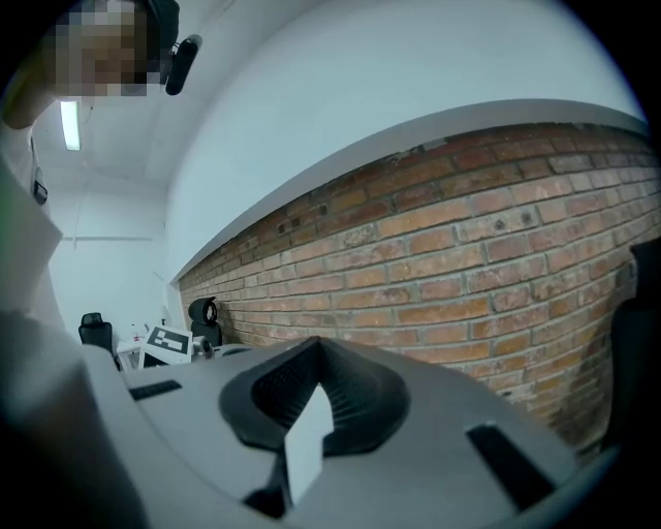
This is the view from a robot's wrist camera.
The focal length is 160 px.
<question>How far from the camera would you say the spot at pixel (x=193, y=181) is? Answer in centimeters.</question>
<answer>76.6</answer>
<question>how far apart the spot at pixel (x=243, y=318) and the spot at pixel (x=360, y=159)
Answer in centimeters.</question>
<answer>84.6</answer>
<question>In this image, is the spot at pixel (x=217, y=214) over 31 centimeters away from the camera?</question>
<answer>yep</answer>
<question>How far does the spot at pixel (x=409, y=347) lie from the point of view of this shot? Answer in centimeters.</question>
<answer>35.2</answer>
